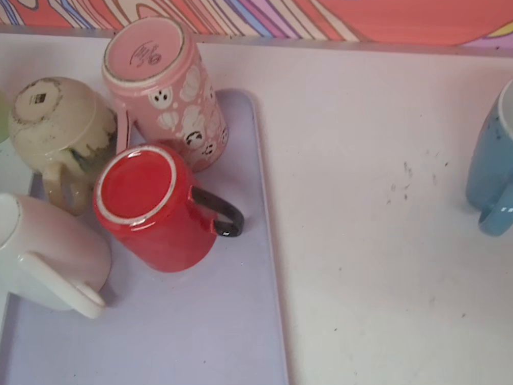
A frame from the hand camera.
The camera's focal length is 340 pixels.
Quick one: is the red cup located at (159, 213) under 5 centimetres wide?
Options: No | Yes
No
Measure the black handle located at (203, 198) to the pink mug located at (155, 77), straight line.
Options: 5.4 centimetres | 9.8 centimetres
9.8 centimetres
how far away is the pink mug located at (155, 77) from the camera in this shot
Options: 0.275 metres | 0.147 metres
0.275 metres
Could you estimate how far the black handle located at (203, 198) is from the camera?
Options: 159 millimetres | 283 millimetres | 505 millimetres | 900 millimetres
283 millimetres
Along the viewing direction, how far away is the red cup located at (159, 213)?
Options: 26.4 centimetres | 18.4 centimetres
26.4 centimetres
